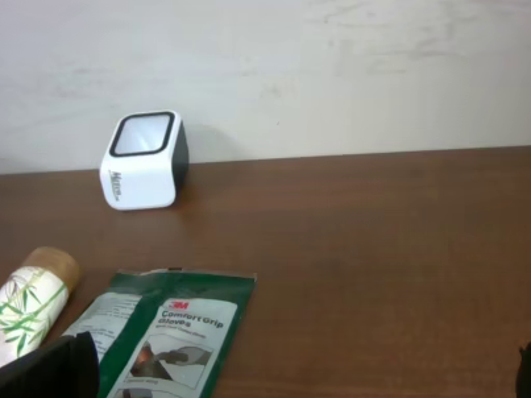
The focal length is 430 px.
jaw tip to the green plastic packet distance (centimeters)	26.9
